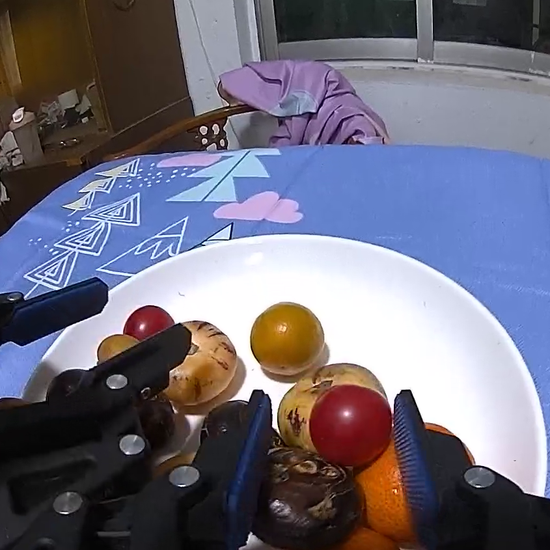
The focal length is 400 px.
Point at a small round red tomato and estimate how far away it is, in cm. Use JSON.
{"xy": [351, 418], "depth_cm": 11.9}
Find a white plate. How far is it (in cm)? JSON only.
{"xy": [390, 316], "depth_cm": 22.4}
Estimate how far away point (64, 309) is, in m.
0.148
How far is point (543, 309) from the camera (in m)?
0.237
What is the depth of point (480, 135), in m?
1.095
